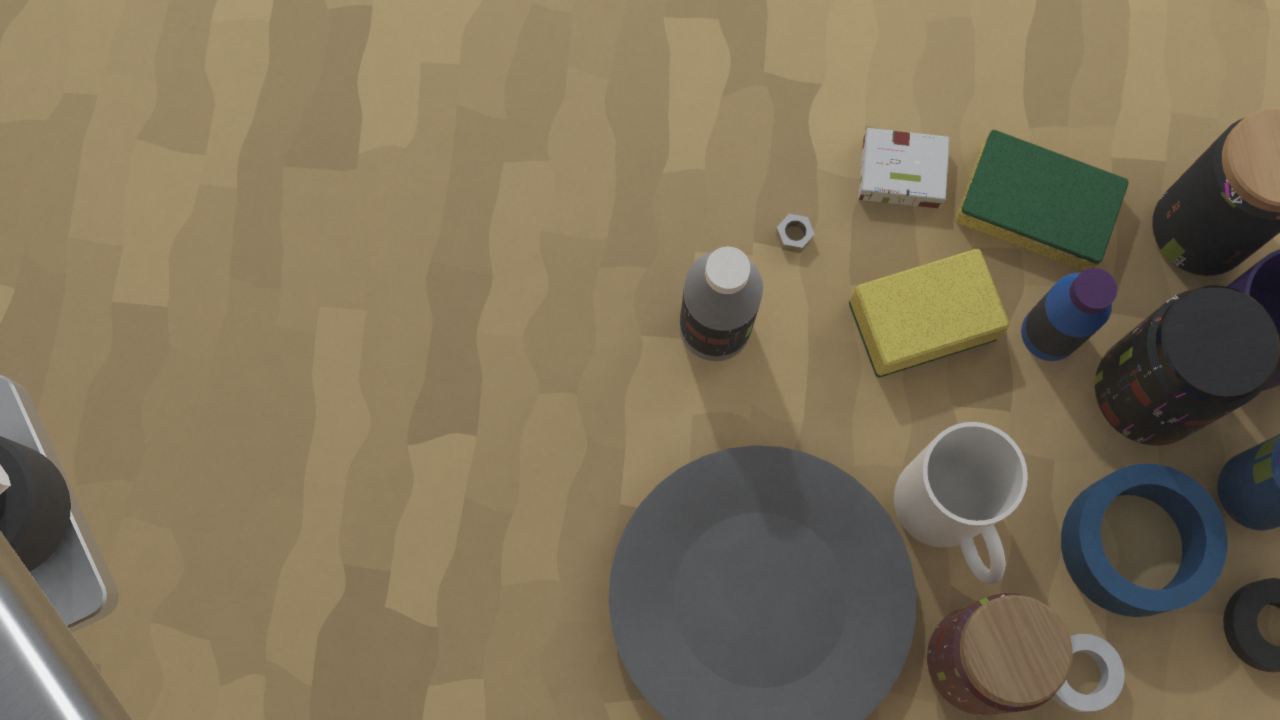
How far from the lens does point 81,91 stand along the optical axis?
1.211 metres

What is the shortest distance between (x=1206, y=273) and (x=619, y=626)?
530 millimetres

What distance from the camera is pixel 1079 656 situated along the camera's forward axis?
1.107 m

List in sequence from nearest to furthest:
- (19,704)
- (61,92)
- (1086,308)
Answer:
(19,704), (1086,308), (61,92)

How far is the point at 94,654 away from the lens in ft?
3.606

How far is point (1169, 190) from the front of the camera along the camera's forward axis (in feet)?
3.820

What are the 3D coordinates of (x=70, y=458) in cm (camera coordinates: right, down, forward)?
(-42.8, 7.4, 113.5)

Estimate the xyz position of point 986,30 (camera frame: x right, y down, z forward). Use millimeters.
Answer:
(283, -269, 1234)

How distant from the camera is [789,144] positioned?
1207mm

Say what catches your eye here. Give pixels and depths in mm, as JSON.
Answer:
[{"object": "plate", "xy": [762, 591], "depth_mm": 1112}, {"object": "jar", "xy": [1000, 655], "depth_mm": 993}]

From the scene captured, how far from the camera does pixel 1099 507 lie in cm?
108.7

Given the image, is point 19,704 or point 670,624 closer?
point 19,704

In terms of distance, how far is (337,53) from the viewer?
1222 millimetres

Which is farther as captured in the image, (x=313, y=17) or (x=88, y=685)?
(x=313, y=17)

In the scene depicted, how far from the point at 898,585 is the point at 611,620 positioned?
0.211m

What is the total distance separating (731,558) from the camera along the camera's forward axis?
3.669 ft

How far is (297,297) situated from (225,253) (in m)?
0.068

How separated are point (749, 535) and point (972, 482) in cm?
17.3
